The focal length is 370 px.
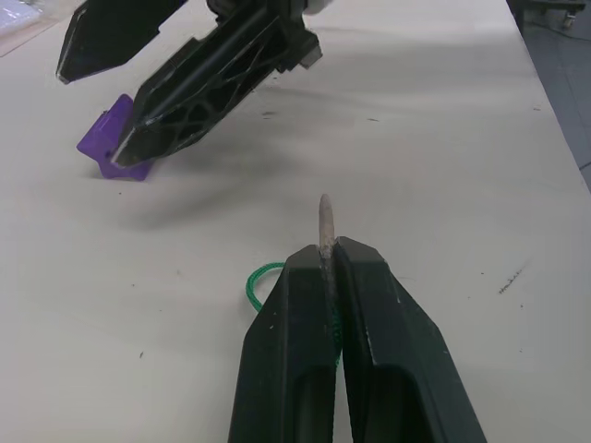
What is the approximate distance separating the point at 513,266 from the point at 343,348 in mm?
102

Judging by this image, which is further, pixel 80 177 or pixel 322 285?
pixel 80 177

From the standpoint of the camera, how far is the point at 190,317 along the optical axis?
0.127 metres

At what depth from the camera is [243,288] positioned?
0.437 feet

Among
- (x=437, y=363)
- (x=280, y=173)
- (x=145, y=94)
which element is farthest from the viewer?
(x=280, y=173)

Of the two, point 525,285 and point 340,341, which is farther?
point 525,285

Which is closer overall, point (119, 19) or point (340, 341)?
point (340, 341)

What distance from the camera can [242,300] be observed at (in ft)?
0.425

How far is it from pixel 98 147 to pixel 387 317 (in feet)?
0.522

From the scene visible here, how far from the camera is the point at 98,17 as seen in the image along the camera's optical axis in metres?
0.141

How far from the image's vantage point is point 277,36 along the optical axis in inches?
5.57

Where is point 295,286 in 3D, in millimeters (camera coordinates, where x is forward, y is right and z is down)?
(73, 0, 13)

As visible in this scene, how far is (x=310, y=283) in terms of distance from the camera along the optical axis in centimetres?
7.3

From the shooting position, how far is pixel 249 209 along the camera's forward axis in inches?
6.39

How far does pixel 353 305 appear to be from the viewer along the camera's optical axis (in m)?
0.069

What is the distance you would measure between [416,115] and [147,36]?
149 millimetres

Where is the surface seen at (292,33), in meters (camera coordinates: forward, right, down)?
(0.145, -0.001, -0.075)

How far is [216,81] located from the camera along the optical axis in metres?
0.134

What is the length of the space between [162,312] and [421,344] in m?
0.097

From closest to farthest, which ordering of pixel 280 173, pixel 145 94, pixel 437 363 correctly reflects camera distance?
pixel 437 363
pixel 145 94
pixel 280 173

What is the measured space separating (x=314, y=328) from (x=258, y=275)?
7.3cm

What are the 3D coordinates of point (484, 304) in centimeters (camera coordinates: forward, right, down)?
(13.1, 6.9, 3.0)
